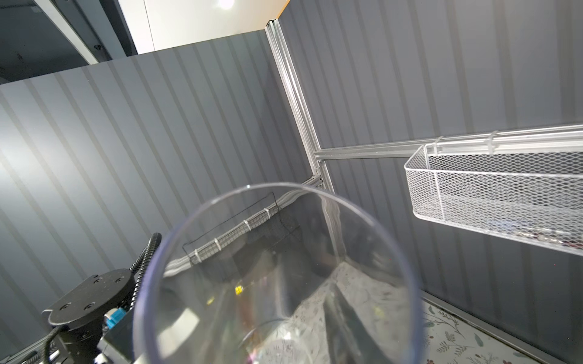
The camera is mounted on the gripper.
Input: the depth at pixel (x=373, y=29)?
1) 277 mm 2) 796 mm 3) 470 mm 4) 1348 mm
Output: 3
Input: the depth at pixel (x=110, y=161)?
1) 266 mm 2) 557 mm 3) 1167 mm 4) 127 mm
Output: 2
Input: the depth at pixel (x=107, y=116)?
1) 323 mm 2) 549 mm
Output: 2
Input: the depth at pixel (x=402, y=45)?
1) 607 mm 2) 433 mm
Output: 2
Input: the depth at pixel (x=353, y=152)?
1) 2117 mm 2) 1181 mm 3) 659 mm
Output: 3
